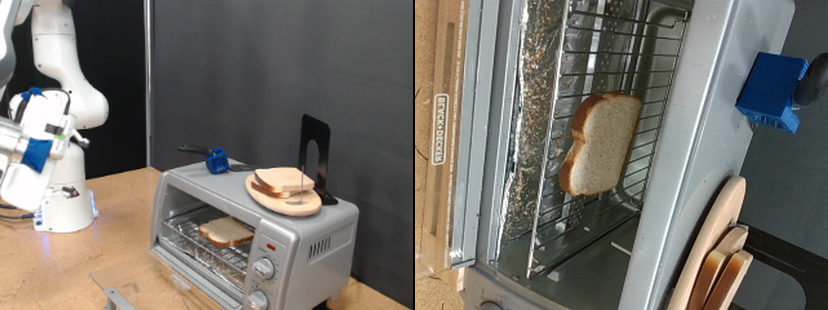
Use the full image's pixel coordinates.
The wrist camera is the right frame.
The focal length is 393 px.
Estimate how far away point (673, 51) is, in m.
0.48
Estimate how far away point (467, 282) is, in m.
0.40
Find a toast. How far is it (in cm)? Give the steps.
Pixel: (596, 142)
Edges: (586, 193), (612, 92)
Size in the image = √((612 − 586)² + (193 − 92)²) = 104 px
Physical size ≈ 9.9 cm
Distance = focal length × physical size ÷ size in the image = 393 × 9.9 ÷ 104 = 37.4 cm
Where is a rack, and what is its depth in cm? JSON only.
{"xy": [635, 78], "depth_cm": 48.6}
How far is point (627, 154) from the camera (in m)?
0.42
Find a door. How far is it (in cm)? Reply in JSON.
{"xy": [462, 142], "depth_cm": 33.4}
